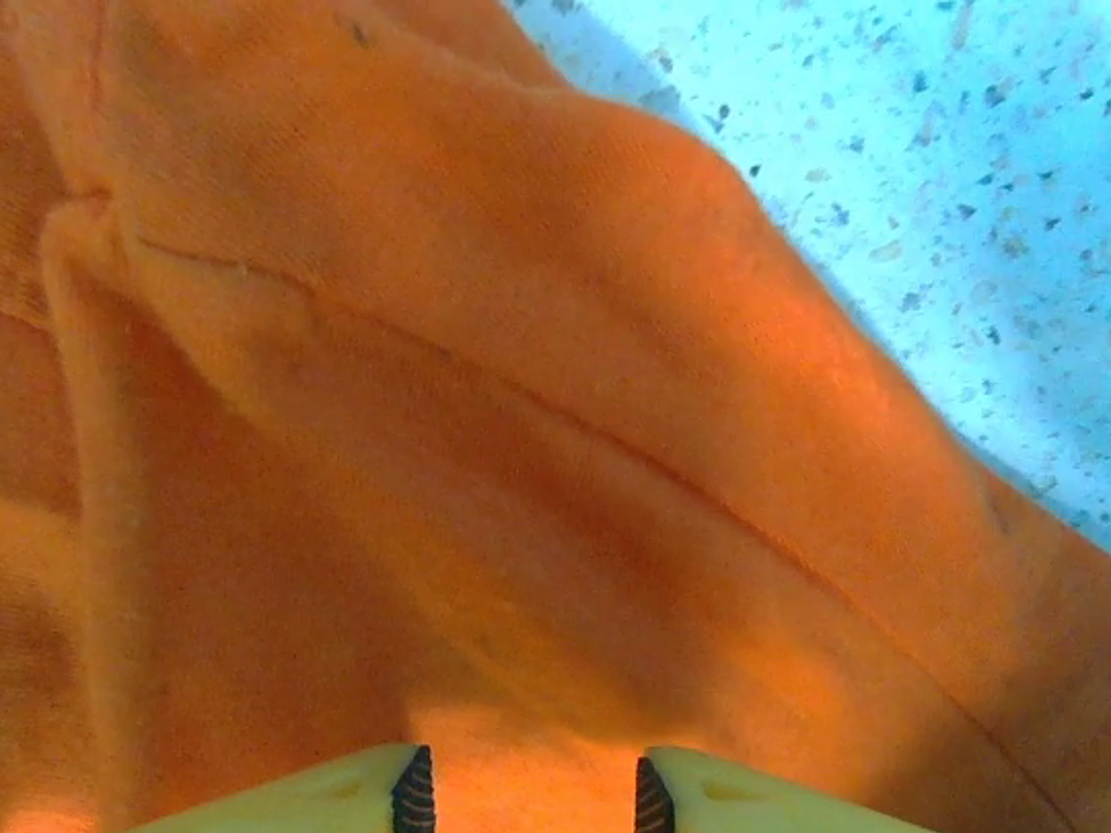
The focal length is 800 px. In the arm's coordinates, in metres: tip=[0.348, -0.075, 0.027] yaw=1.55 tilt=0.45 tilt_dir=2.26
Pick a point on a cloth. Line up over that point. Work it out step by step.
Cloth: at (344, 385)
Spot straight below the gripper: (499, 738)
Error right in the image ≈ -0.018 m
Error up in the image ≈ 0.046 m
Image right, in the arm's axes = (cos(yaw), sin(yaw)) = (cos(1.55), sin(1.55)) = (0.021, 1.000)
Image up, in the arm's axes = (-sin(yaw), cos(yaw)) = (-1.000, 0.021)
Move = error right × image right + error up × image up = -0.018 × (0.021, 1.000) + 0.046 × (-1.000, 0.021) = (-0.046, -0.017) m
New position = tip + move = (0.348, -0.075) + (-0.046, -0.017) = (0.302, -0.092) m
Length of the move = √((-0.046)² + (-0.017)²) = 0.049 m
Lined up to begin with (within 0.02 m)? 0.049 ≥ 0.02, so no
